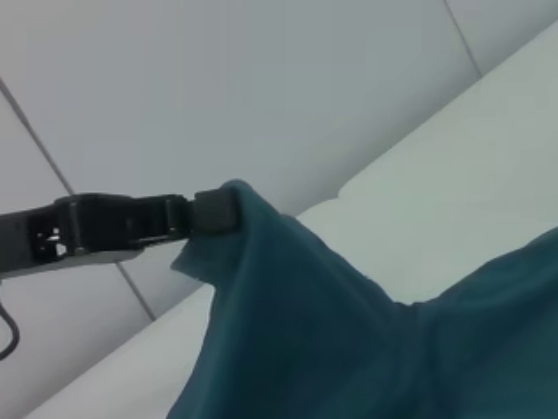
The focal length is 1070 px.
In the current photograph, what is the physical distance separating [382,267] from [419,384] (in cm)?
19.8

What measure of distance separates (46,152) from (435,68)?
368 millimetres

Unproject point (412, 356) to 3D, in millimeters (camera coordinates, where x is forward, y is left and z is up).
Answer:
(532, -67, -73)

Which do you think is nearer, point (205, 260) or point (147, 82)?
point (205, 260)

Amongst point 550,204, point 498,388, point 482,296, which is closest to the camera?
point 498,388

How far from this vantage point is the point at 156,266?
2.939ft

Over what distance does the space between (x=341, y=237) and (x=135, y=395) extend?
7.48 inches

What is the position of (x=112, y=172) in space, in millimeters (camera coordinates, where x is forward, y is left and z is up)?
(874, 133, 30)

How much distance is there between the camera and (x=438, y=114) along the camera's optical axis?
0.972m

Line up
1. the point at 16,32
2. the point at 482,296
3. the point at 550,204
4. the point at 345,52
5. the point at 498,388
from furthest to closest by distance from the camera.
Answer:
the point at 345,52 → the point at 16,32 → the point at 550,204 → the point at 482,296 → the point at 498,388

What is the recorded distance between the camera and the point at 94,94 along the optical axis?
2.829ft

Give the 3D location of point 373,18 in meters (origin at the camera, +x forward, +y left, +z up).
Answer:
(0.963, -0.085, 0.173)

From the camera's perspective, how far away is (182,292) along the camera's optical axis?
35.52 inches

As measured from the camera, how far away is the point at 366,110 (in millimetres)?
970

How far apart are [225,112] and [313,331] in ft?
1.356

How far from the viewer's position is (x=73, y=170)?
86.1 centimetres

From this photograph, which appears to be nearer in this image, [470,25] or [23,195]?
[23,195]

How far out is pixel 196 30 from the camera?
2.928ft

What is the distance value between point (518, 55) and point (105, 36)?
0.388 meters

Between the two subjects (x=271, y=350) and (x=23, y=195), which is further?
(x=23, y=195)

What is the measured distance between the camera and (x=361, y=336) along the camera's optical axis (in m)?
0.536

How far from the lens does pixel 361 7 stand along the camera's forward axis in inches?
37.65

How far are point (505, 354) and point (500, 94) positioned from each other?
45.8 cm
